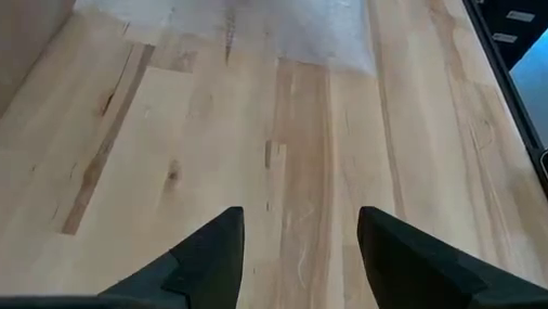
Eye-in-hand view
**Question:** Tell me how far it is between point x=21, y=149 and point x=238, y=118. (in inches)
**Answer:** 6.3

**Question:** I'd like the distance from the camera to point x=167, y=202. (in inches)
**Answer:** 9.6

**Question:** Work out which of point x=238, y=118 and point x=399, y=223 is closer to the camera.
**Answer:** point x=399, y=223

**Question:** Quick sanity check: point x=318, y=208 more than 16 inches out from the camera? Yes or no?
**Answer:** No

